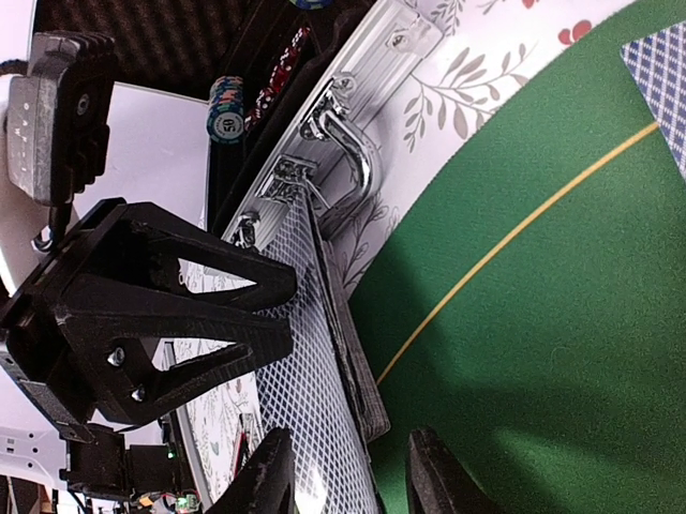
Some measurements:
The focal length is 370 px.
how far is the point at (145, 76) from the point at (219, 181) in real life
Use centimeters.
~15.2 cm
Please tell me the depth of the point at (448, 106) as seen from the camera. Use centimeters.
The camera is 12.4 cm from the point at (448, 106).
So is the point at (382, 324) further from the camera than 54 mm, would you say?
yes
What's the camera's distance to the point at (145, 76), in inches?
11.6 in.
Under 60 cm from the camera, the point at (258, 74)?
yes
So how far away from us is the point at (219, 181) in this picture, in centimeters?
The point at (219, 181) sits about 28.2 cm away.
